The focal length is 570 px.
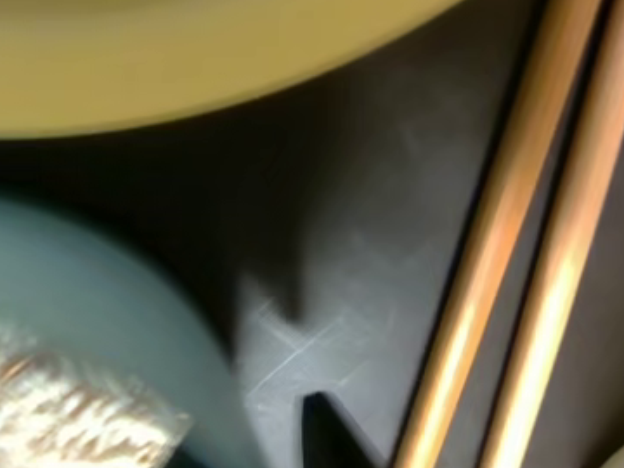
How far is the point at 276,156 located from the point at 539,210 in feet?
0.162

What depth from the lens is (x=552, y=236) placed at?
106 mm

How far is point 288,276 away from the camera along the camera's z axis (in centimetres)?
10.3

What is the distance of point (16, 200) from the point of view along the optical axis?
8.8 centimetres

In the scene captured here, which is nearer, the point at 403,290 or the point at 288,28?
the point at 288,28

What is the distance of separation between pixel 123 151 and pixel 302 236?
0.034 meters

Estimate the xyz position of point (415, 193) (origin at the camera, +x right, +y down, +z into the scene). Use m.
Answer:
(0.018, -0.007, 0.099)

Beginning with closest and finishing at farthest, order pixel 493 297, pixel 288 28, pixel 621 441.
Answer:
pixel 288 28, pixel 493 297, pixel 621 441

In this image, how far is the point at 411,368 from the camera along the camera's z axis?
117 mm

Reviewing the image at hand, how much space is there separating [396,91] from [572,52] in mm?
27

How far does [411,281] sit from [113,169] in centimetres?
5.7

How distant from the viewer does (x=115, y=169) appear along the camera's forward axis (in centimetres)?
8.8

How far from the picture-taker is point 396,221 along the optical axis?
0.331 feet

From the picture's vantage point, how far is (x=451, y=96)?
9.2 cm

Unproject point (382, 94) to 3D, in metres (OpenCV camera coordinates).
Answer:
(0.011, -0.022, 0.090)

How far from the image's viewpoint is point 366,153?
94 millimetres

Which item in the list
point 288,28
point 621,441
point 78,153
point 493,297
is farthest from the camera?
point 621,441

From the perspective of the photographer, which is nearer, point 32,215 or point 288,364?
point 32,215

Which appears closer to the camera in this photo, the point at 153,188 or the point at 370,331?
the point at 153,188

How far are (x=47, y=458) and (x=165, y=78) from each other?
7.9cm

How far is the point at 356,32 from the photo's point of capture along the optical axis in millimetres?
65

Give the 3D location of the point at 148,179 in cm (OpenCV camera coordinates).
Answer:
(-2.7, -0.9, 9.0)
